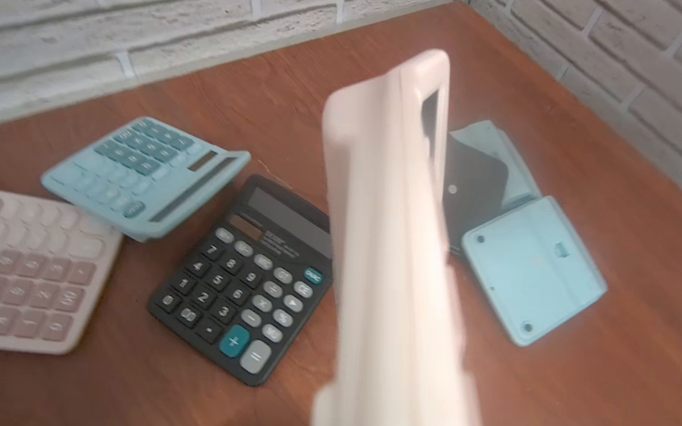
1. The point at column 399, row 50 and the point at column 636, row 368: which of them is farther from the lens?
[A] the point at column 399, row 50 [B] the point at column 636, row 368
[A] the point at column 399, row 50
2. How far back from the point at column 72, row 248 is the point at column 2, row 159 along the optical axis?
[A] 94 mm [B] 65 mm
[B] 65 mm
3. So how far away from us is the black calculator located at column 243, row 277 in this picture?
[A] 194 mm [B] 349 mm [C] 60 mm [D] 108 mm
[B] 349 mm
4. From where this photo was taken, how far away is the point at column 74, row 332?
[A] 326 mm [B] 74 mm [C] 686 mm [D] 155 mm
[A] 326 mm
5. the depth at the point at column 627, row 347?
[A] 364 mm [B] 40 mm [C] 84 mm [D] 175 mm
[A] 364 mm
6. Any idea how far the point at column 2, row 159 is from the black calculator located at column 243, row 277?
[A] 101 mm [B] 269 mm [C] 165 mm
[B] 269 mm
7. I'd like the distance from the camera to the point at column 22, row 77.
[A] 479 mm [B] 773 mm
[A] 479 mm
